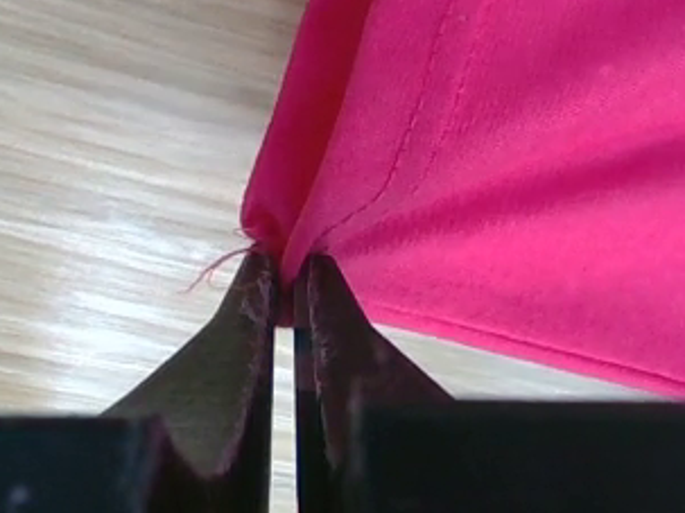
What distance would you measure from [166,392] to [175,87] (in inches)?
3.41

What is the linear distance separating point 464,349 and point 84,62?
0.370ft

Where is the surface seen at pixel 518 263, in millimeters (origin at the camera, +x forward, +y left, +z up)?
(194, -38, -1)

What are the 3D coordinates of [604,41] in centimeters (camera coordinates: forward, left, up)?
(16.3, -4.9, 4.0)

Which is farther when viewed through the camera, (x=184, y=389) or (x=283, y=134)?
(x=283, y=134)

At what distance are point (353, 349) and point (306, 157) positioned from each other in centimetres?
7.1

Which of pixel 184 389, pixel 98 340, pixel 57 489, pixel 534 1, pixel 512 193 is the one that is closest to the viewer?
pixel 57 489

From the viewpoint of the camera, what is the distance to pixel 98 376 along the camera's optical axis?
212 mm

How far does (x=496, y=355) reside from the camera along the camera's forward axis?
0.22 meters

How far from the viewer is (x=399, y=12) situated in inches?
6.06

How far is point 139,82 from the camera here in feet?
0.53

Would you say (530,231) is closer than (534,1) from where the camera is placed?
No

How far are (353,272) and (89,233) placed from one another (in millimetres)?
55

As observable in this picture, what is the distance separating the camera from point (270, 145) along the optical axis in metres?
0.17

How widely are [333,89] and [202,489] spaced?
124 millimetres

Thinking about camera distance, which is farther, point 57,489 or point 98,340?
point 98,340

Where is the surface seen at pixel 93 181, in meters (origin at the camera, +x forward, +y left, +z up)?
(0.174, 0.049, 0.015)

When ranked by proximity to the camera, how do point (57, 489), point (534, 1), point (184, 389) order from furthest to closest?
1. point (534, 1)
2. point (184, 389)
3. point (57, 489)

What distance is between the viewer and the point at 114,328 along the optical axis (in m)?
0.20

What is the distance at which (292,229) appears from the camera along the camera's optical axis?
0.16 metres

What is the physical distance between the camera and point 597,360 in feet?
0.72

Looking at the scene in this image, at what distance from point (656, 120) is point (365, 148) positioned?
59mm

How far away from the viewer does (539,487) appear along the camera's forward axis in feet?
0.11
